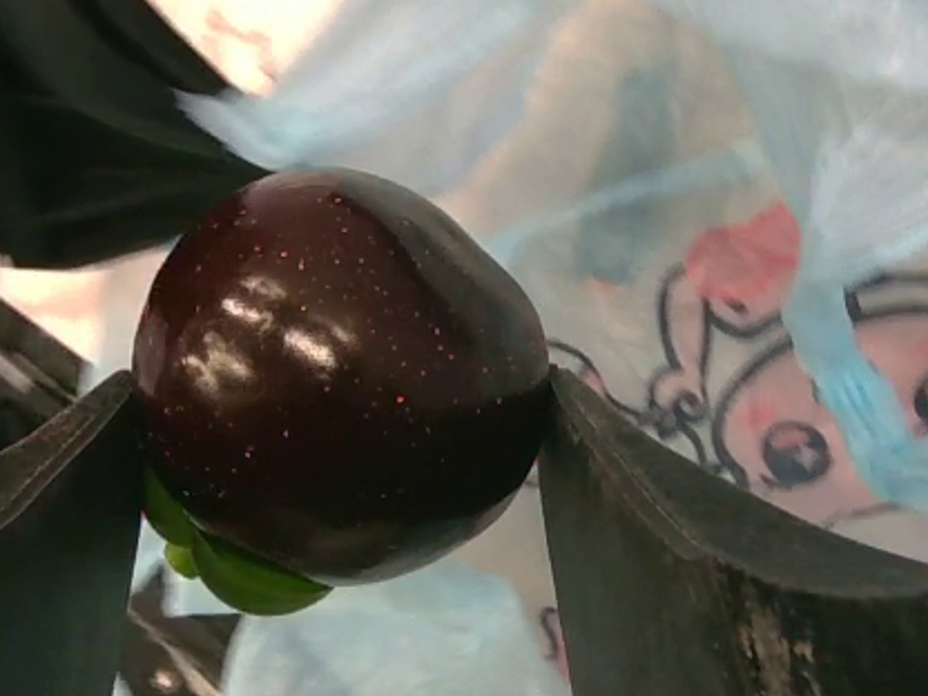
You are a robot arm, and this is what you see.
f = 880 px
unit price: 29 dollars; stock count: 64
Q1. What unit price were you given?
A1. 29 dollars

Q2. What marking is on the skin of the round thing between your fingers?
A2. Tiny reddish specks

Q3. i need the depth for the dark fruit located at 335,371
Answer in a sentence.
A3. I'd say 11.4 cm.

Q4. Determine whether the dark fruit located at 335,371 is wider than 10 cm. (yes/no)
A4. no

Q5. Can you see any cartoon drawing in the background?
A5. Yes, a cartoon face.

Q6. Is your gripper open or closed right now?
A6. It is partly open, with its fingers on either side of a round object.

